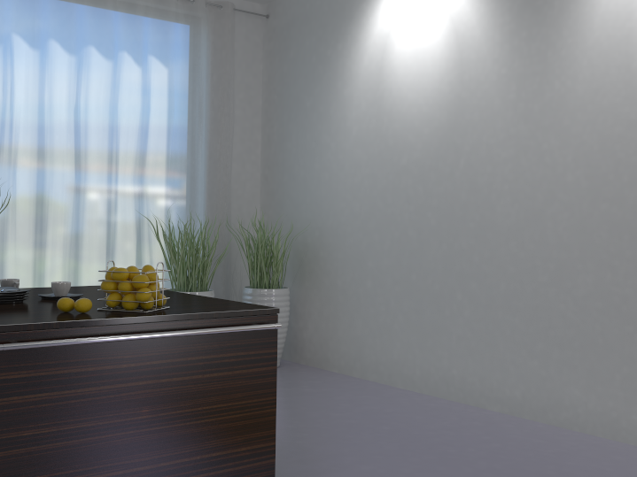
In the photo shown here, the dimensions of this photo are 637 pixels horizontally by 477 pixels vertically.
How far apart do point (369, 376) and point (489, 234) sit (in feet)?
5.12

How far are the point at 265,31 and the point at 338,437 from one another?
13.4 ft

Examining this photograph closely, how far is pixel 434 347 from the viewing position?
18.1 feet

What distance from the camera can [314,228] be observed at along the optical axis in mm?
6558

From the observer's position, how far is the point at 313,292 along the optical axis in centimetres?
657

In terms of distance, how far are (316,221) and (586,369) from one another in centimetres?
262

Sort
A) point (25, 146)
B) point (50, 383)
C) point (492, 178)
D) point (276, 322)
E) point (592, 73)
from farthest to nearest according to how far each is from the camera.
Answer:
point (25, 146) > point (492, 178) > point (592, 73) > point (276, 322) > point (50, 383)

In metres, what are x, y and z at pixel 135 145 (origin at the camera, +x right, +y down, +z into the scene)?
(-1.47, -0.75, 6.25)

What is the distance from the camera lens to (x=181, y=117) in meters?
6.58

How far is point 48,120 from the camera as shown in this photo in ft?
19.2

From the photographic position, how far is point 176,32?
6492mm

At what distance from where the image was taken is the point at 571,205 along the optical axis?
469 centimetres

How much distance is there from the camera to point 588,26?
4.60 metres

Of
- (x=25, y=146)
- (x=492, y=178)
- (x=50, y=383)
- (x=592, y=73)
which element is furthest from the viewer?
(x=25, y=146)

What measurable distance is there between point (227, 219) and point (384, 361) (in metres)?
1.75

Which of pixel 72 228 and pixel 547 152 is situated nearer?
pixel 547 152

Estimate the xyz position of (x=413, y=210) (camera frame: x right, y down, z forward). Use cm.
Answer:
(68, -21, 568)

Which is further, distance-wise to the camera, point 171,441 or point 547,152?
point 547,152

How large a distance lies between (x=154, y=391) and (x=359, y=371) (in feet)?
11.8

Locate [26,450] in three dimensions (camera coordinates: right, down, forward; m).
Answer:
(-0.89, 0.65, 2.39)

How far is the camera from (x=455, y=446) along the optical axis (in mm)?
4290

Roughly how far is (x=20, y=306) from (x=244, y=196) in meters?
4.29

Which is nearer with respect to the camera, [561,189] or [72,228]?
[561,189]
